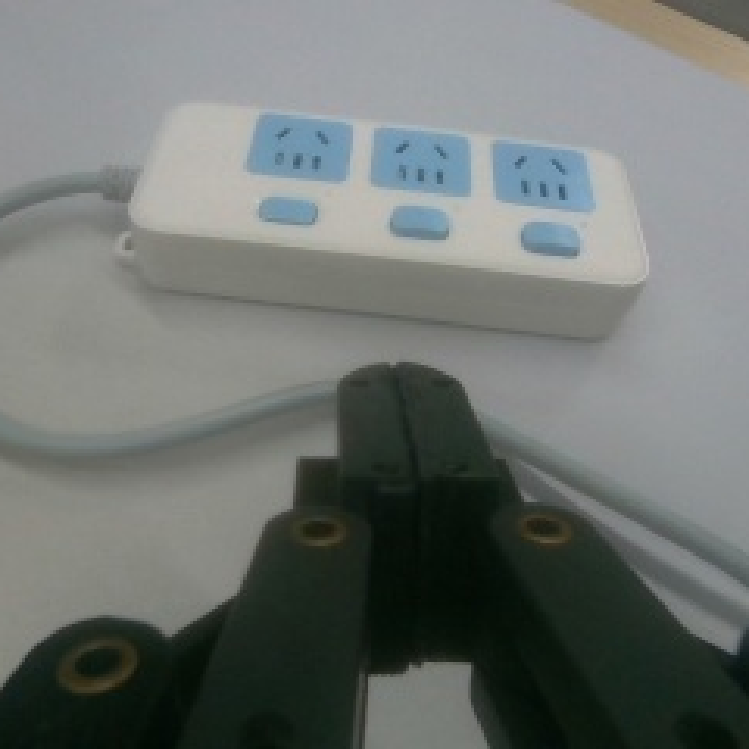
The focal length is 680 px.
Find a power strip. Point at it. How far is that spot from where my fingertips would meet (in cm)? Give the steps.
Where the fingertips would meet: pixel (386, 414), depth ≈ 11.2 cm
Power strip: pixel (298, 210), depth ≈ 21.6 cm
Ahead = object depth - fingertip depth = 21.6 - 11.2 = 10.4 cm
Right of the fingertips ≈ -2.0 cm
Down from the fingertips ≈ -5.9 cm
Straight-line distance = √(ahead² + right² + down²) = √(10.4² + (-2.0)² + (-5.9)²) = 12.1 cm
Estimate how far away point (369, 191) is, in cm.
22.4
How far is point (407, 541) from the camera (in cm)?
8.2
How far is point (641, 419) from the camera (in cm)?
21.5
